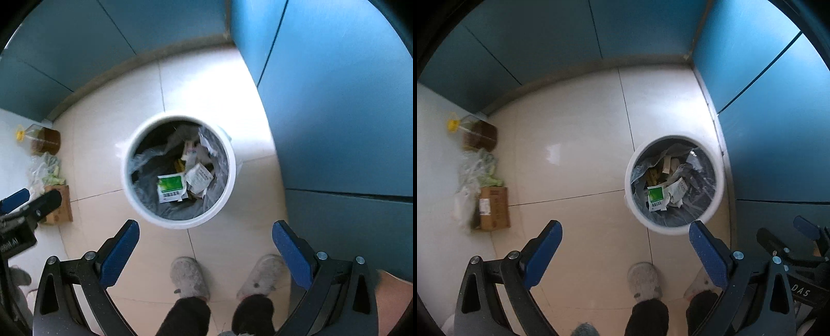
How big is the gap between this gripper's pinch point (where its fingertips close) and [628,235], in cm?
53.7

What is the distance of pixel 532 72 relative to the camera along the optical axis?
0.55m

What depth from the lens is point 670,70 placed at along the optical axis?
0.68m

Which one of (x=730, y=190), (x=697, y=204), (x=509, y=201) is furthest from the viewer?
(x=509, y=201)

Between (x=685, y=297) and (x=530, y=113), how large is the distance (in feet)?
4.12

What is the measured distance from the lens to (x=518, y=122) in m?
0.69

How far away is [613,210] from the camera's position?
0.63m

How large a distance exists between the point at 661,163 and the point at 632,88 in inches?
17.16

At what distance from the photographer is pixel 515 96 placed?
0.68 metres

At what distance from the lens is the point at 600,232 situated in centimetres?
62.2

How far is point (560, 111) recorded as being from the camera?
685mm

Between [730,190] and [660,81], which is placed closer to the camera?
[730,190]

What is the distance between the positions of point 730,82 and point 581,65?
2.177 feet

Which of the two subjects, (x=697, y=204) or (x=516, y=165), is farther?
(x=516, y=165)

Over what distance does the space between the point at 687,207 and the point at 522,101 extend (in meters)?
0.98

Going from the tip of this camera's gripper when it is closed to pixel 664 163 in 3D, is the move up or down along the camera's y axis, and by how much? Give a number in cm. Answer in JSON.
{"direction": "up", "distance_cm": 6.7}

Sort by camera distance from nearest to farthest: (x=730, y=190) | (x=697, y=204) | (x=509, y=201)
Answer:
(x=697, y=204)
(x=730, y=190)
(x=509, y=201)

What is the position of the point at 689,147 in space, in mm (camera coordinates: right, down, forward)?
(186, -72, 402)

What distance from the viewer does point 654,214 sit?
0.42 m

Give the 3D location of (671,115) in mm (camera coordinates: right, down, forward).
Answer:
(222, -264, 656)

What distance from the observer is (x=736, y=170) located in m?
0.47

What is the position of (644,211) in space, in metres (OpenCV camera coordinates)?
(0.055, 0.100, 0.393)

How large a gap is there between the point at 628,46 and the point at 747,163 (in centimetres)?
68.0

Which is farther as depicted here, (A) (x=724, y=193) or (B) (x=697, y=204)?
(A) (x=724, y=193)

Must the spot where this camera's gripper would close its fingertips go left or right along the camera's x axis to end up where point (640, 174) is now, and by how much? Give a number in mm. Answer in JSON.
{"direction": "right", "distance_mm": 46}

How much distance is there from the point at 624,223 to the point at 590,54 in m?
0.77

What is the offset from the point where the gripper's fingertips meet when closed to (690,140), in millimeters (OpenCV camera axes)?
(177, -121, 241)
